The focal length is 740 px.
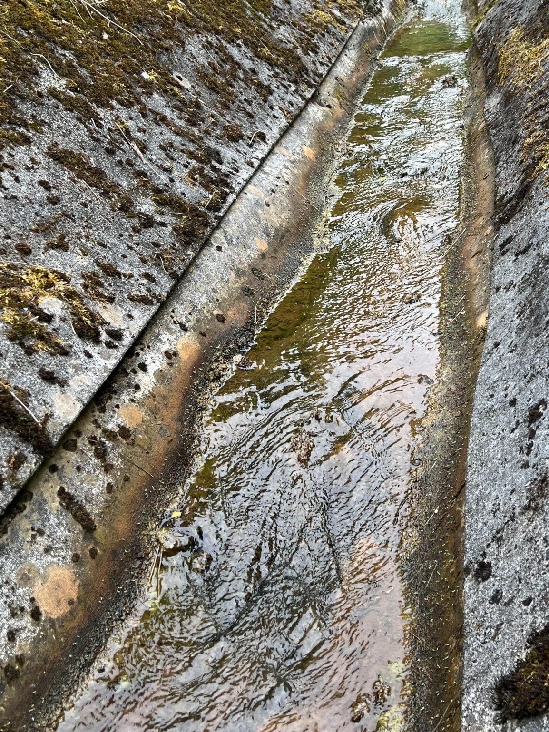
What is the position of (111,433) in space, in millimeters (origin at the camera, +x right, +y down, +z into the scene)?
(-626, 249, 2969)

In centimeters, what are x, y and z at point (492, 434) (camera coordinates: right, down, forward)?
(84, 26, 289)

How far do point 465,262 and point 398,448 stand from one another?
1.38 metres

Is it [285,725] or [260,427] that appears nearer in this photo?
[285,725]

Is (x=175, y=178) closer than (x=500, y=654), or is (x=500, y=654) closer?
(x=500, y=654)

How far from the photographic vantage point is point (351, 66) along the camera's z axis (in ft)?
22.3

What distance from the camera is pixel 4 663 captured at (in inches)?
92.9

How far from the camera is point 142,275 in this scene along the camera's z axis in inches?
134

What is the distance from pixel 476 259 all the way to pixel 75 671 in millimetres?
2770

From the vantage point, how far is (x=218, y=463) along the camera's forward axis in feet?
10.6

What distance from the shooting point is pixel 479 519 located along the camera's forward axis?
2687 millimetres

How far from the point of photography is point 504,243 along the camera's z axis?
378 centimetres

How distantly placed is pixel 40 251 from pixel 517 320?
2042 millimetres

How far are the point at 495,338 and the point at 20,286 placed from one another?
202 centimetres

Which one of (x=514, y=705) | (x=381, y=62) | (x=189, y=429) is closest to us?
(x=514, y=705)

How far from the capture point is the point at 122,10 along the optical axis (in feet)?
14.0

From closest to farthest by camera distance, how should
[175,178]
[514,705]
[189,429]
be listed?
1. [514,705]
2. [189,429]
3. [175,178]

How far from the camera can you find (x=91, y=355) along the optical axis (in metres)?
2.99

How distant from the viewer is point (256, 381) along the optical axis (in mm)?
3605

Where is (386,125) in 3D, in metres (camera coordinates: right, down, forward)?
(0.96, -2.05, 6.12)

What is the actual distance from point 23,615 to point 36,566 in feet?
0.48

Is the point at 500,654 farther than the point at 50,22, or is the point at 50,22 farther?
the point at 50,22

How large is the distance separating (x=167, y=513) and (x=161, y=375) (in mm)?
606
